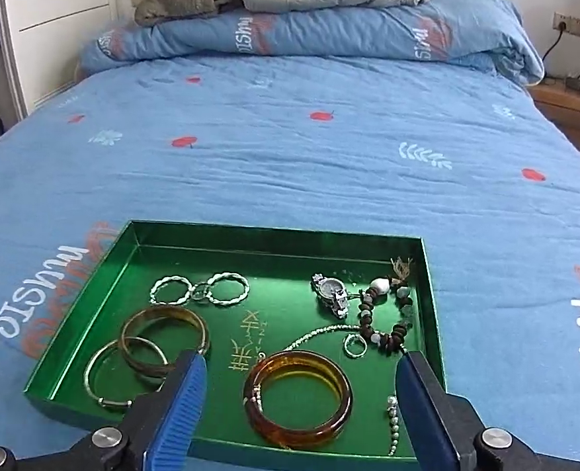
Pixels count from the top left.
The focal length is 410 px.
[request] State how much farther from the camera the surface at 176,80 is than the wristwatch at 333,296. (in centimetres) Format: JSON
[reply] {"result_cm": 66.8}
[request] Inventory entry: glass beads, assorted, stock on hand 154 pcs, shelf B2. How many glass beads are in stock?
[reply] 154 pcs
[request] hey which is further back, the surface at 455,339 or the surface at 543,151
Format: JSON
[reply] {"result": "surface at 543,151"}
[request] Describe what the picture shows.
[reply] A shiny tray of bangles, bracelets and a watch sits on a bed with a blue patterned cover, with two gripper fingers in front.
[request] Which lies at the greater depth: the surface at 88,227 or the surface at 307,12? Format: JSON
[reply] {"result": "surface at 307,12"}
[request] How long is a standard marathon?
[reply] A standard marathon is about 42.2 kilometres long.
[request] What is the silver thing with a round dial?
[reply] A wristwatch
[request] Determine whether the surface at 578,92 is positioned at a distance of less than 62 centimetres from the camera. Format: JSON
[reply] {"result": false}
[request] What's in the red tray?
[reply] The tray is green, not red, and it holds bangles, bracelets and other jewellery.
